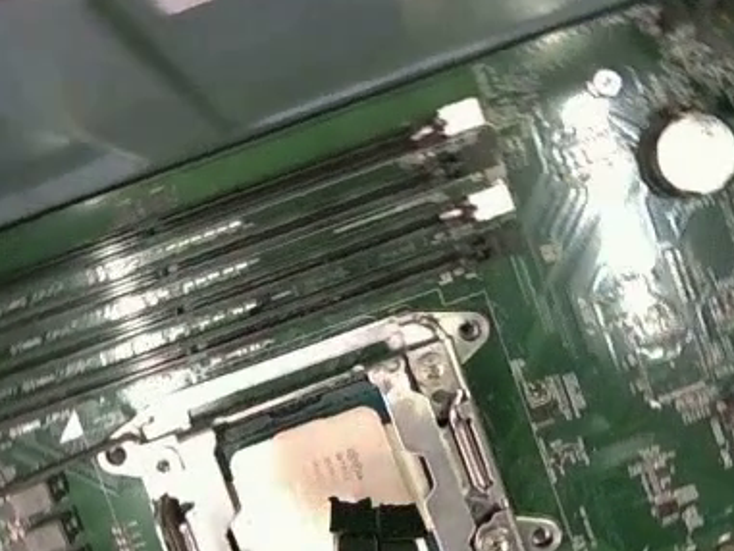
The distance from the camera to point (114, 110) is 0.124 meters.
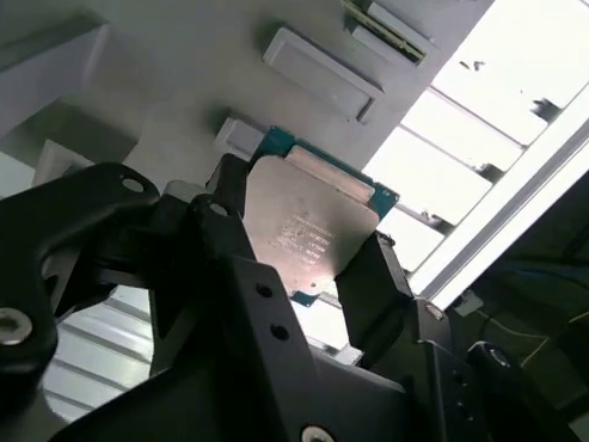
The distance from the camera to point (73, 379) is 0.350 meters.
